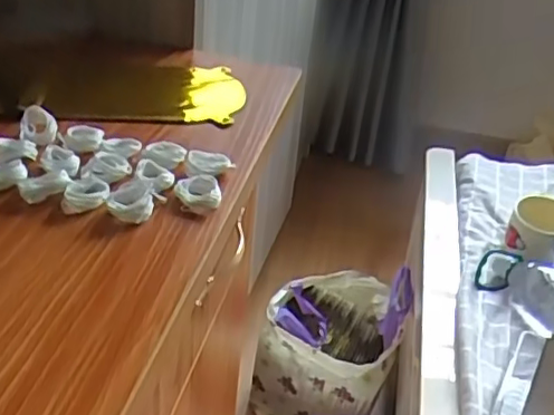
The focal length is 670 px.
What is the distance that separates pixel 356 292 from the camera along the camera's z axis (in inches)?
50.28

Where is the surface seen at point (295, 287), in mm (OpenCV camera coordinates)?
(32, 142, 1197)

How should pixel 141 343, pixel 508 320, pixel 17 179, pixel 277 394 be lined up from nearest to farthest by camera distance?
pixel 141 343, pixel 17 179, pixel 508 320, pixel 277 394

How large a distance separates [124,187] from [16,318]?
12.0 cm

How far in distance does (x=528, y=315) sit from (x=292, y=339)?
0.364 metres

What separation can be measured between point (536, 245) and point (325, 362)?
363mm

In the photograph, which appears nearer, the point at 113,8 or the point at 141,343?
the point at 141,343

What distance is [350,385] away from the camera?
3.610ft

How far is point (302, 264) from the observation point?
162.9 centimetres

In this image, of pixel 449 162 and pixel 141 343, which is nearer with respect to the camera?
pixel 141 343

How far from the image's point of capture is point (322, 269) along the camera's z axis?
5.454 ft

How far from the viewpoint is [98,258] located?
1.241 ft

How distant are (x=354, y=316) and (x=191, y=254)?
3.072 feet

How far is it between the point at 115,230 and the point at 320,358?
71.6cm

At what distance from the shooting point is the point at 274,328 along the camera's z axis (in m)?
1.088

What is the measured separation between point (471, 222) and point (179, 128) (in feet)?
2.112

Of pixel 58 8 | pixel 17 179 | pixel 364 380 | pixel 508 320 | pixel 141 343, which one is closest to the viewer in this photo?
pixel 141 343

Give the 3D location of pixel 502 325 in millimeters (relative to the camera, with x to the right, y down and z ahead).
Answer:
(288, 151, 875)

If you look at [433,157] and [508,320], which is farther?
[433,157]

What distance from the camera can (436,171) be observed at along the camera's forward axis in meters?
1.338

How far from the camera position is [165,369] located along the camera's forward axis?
1.686 ft

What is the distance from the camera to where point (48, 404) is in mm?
292

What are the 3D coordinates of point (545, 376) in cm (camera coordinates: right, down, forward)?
(28.9, 18.2, 73.6)
